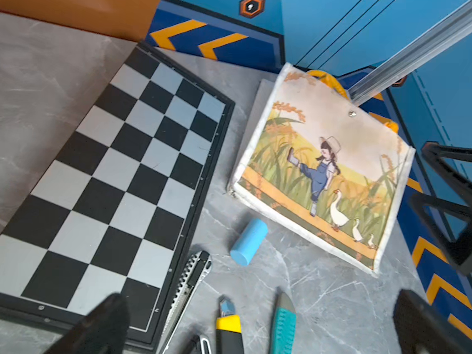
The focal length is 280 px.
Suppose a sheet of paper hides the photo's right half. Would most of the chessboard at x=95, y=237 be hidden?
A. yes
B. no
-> B
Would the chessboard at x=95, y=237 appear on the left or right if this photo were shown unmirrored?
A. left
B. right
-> A
